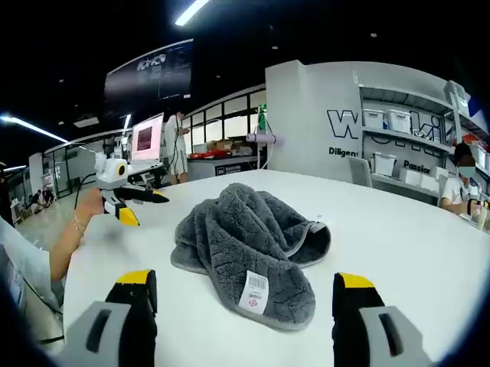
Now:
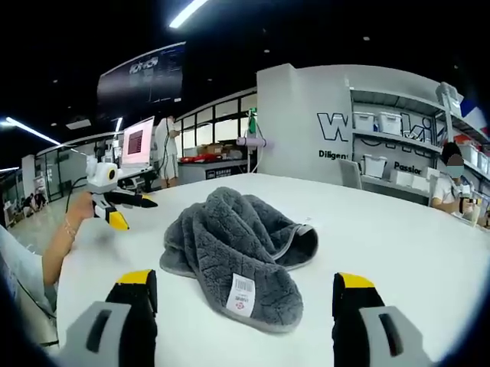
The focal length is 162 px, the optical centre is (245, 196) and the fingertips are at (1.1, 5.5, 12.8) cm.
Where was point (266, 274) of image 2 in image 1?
[280, 271]
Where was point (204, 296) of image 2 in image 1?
[216, 293]
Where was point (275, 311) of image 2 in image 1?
[287, 309]
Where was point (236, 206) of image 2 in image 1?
[250, 202]
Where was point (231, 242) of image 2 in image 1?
[245, 239]
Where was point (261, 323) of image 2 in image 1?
[273, 320]
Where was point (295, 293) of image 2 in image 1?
[308, 290]
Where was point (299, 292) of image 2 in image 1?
[312, 290]
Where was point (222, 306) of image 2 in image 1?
[235, 303]
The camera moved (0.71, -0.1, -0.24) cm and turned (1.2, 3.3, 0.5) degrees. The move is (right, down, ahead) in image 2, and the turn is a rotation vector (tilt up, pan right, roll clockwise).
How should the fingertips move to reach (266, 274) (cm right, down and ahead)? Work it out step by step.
Match in image 1: (280, 271)
Lens distortion: small
Without the rotation = (280, 271) rotated by (-1.2, -3.3, -0.5) degrees = (271, 274)
Parallax in x = 271 - 266 = 5 px, too small to triangulate
Depth by eye ≈ 19.5 cm
Right of the camera ≈ 2.8 cm
Down from the camera ≈ 10.2 cm
From the fingertips = (right, down, depth) - fingertips = (2.8, 10.2, 19.5) - (1.1, 5.5, 12.8) = (1.7, 4.7, 6.7) cm
Is that point where the fingertips would close? no
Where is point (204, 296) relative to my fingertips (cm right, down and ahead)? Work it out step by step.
Match in image 1: (216, 293)
Lens distortion: too large to triangulate
Depth by eye ≈ 18.8 cm
Right of the camera ≈ -5.6 cm
Down from the camera ≈ 13.8 cm
From the fingertips = (right, down, depth) - fingertips = (-5.6, 13.8, 18.8) - (1.1, 5.5, 12.8) = (-6.7, 8.3, 6.0) cm
Is that point where the fingertips would close? no
